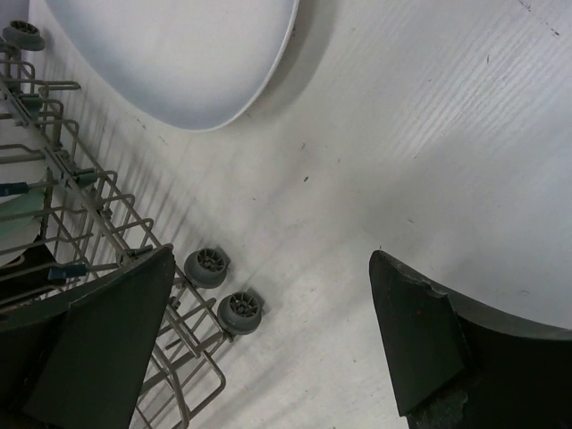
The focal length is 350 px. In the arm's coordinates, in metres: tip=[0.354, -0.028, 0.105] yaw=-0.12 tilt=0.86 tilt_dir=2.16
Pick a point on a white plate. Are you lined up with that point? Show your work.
White plate: at (191, 62)
Spot straight below the gripper: (365, 215)
Gap right in the picture ≈ -0.145 m
Gap up in the picture ≈ 0.100 m
Picture right, in the arm's axes = (cos(yaw), sin(yaw)) = (cos(-0.12), sin(-0.12)) = (0.993, -0.120)
Picture up, in the arm's axes = (-sin(yaw), cos(yaw)) = (0.120, 0.993)
Move = gap right × picture right + gap up × picture up = -0.145 × (0.993, -0.120) + 0.100 × (0.120, 0.993) = (-0.132, 0.117) m
Target = tip + move = (0.354, -0.028) + (-0.132, 0.117) = (0.222, 0.089) m
Distance to move = √((-0.132)² + 0.117²) = 0.176 m
Lined up (within 0.02 m)? 0.176 ≥ 0.02, so no
